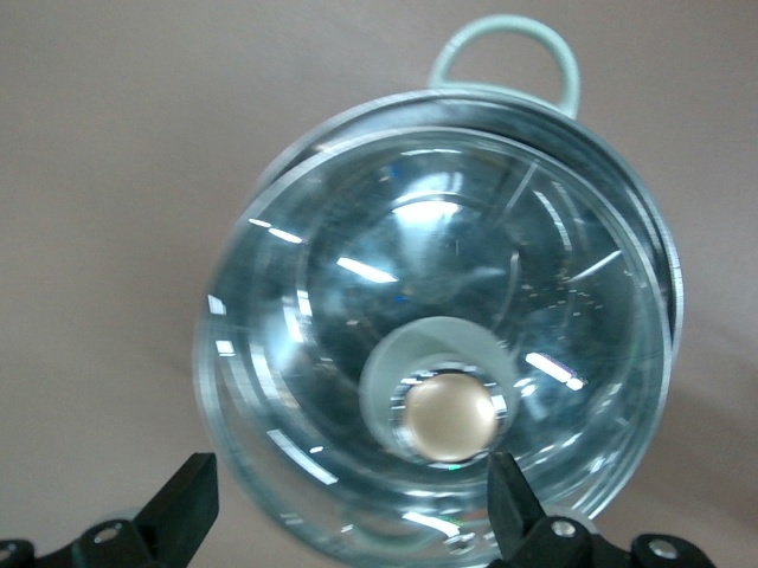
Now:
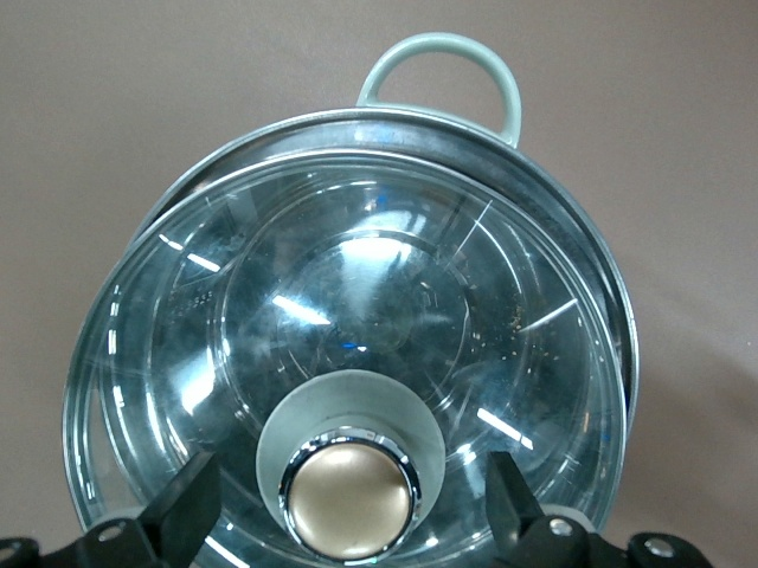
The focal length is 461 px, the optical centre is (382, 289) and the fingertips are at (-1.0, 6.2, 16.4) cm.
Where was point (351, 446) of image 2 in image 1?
[448, 376]
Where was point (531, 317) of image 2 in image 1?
[577, 269]
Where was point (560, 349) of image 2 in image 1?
[605, 297]
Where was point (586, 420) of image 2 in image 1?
[631, 361]
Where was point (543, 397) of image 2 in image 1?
[589, 340]
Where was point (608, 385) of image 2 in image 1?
[652, 329]
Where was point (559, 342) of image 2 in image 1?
[604, 291]
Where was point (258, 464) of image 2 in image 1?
[370, 396]
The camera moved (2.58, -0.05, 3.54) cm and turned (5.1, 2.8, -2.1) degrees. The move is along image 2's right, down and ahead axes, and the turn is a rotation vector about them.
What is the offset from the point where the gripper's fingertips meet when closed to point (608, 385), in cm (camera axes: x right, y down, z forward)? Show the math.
Match in image 1: (652, 329)
Lens distortion: small, but the parallax is too slight for a reliable depth
Estimated depth ≈ 16.1 cm
Right of the camera = (x − centre x) × depth ÷ focal length = (608 − 382) × 16.1 ÷ 461 = 7.9 cm
Down from the camera = (y − centre y) × depth ÷ focal length = (385 − 289) × 16.1 ÷ 461 = 3.4 cm
Offset = (right, down, depth) − fingertips = (7.9, 3.4, 16.1) − (-1.0, 6.2, 16.4) = (8.9, -2.8, -0.3) cm
Is that point where the fingertips would close? no
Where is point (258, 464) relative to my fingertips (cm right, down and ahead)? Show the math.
Match in image 1: (370, 396)
Lens distortion: small
With the camera's turn undone = (370, 396) rotated by (-5.1, -2.8, 2.1) degrees = (342, 440)
Shift in x = 342 − 258 = 84 px
Pixels from centre = 342 − 382 = -40 px
Depth = (focal length × move right − pixels from centre × move ahead) ÷ shift = (461 × 2.58 − (-40) × 3.54) ÷ 84 = (1189.38 − (-141.6)) ÷ 84 = 1330.98 ÷ 84 = 15.8 cm
Right of the camera = (x − centre x) × depth ÷ focal length = (258 − 382) × 15.8 ÷ 461 = -4.2 cm
Down from the camera = (y − centre y) × depth ÷ focal length = (464 − 289) × 15.8 ÷ 461 = 6.0 cm
Offset = (right, down, depth) − fingertips = (-4.2, 6.0, 15.8) − (-1.0, 6.2, 16.4) = (-3.2, -0.2, -0.6) cm
Is that point where the fingertips would close? maybe
